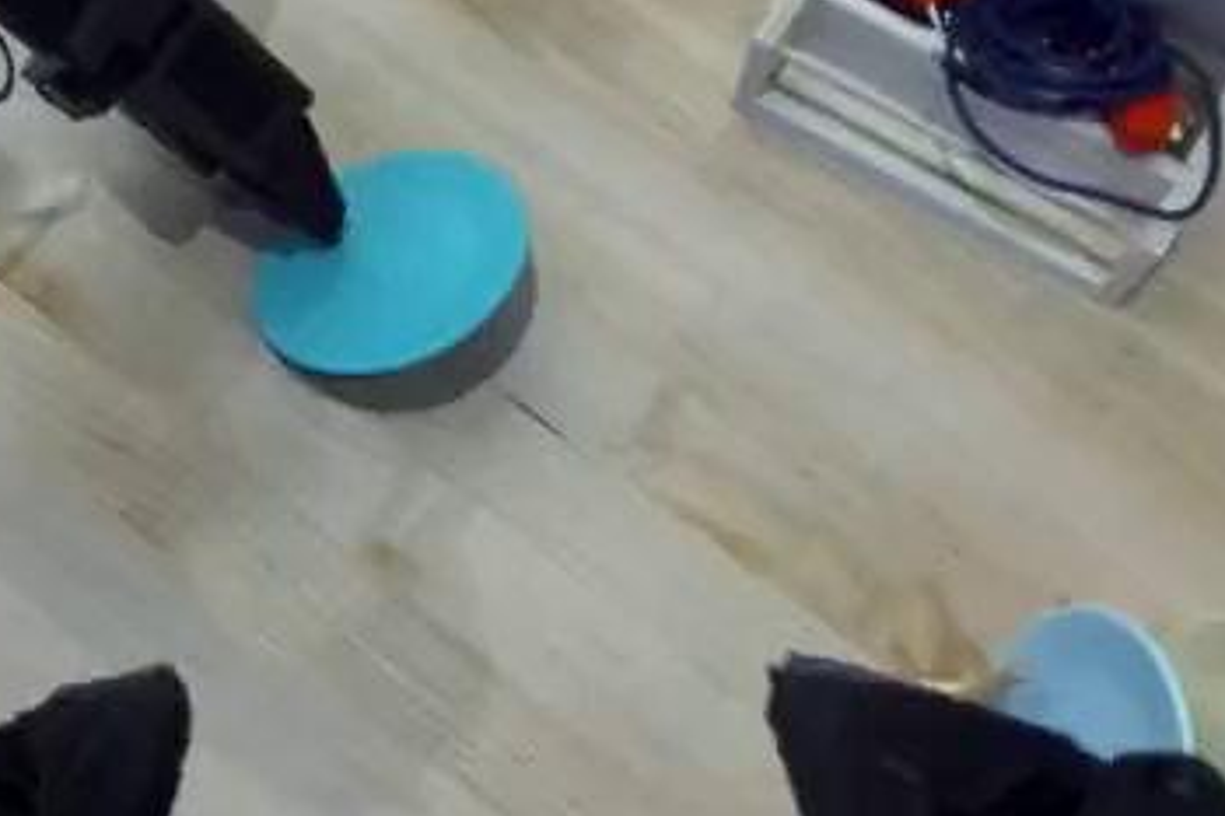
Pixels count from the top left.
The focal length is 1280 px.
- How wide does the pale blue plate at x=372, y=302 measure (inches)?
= 4.4
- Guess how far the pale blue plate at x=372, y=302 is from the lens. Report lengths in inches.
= 19.6
